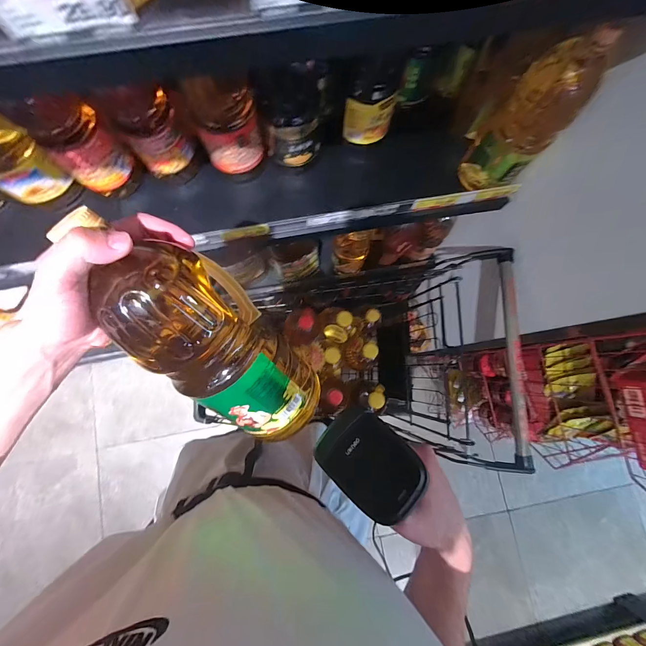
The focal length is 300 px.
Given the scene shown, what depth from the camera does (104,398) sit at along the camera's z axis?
4.518 ft

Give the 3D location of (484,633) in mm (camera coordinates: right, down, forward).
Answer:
(656, 1259, 1237)

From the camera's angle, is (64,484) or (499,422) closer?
(499,422)

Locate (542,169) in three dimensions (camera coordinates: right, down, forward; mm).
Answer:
(408, -286, 568)

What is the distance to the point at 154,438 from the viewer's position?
4.498 feet

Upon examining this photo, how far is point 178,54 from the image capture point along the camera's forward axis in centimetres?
49.2

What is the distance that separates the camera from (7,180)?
0.516m

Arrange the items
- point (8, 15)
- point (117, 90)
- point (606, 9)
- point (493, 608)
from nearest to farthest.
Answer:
point (8, 15) < point (606, 9) < point (117, 90) < point (493, 608)

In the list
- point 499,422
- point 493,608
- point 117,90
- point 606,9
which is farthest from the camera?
point 493,608

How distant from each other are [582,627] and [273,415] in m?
1.725

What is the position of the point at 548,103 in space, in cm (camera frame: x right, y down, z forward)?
(32.9, -32.1, 44.5)

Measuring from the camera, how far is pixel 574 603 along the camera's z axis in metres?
1.246

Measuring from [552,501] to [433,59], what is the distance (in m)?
1.619

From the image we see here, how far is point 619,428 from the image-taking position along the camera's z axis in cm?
53.0

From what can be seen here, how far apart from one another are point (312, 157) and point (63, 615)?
0.673 metres

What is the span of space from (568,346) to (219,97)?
2.848ft

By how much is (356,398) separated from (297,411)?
1.713 feet

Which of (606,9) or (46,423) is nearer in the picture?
(606,9)

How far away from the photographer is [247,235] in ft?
1.964

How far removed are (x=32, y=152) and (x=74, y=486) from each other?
138.6 centimetres

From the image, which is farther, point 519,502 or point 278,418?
point 519,502

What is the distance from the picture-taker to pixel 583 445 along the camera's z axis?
718mm

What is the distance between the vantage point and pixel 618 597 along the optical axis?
1.267 m
